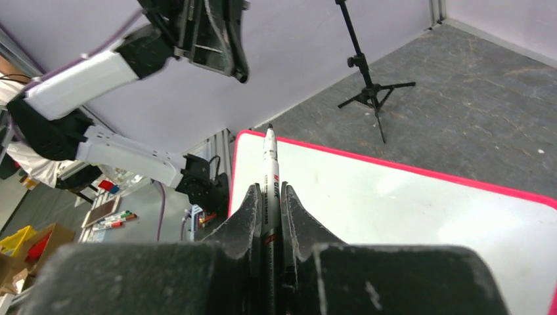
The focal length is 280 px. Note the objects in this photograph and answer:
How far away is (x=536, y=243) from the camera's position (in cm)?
21.6

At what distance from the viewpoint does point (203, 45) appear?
0.350 m

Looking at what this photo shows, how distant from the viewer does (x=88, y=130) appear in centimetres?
51.2

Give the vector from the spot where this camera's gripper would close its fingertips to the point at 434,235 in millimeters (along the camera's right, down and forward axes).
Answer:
(151, 57, 118)

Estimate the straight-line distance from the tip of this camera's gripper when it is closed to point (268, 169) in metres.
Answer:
0.012

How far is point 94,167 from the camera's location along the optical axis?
1.434 meters

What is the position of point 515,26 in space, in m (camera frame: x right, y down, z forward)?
(0.509, -0.282, 0.602)

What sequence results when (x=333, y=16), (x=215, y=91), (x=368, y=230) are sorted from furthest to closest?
(x=215, y=91) > (x=333, y=16) > (x=368, y=230)

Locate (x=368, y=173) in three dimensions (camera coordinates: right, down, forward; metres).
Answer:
(0.102, 0.017, 0.314)

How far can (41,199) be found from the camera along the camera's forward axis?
3.662 m

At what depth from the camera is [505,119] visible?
0.508 meters

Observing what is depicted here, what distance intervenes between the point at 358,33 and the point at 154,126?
2.239 ft

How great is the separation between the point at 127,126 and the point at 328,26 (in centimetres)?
67.2

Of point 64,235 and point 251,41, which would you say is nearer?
point 251,41

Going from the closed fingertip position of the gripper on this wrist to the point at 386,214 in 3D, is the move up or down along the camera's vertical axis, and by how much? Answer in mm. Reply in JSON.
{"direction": "down", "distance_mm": 43}

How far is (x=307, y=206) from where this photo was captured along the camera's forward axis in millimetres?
380

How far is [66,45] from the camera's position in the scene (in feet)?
2.283

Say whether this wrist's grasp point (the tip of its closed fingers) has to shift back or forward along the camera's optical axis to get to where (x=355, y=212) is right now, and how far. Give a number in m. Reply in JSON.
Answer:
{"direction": "forward", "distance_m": 0.177}

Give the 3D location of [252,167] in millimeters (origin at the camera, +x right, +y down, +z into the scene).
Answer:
(-40, 14, 461)

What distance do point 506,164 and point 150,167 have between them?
2.082 ft

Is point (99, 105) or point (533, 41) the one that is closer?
point (533, 41)

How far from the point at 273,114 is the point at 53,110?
0.610 metres

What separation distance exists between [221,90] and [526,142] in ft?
2.380

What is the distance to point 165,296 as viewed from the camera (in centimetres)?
3.0

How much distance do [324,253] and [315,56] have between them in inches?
34.53

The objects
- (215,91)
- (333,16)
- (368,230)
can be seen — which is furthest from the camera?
(215,91)

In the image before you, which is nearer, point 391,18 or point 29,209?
point 391,18
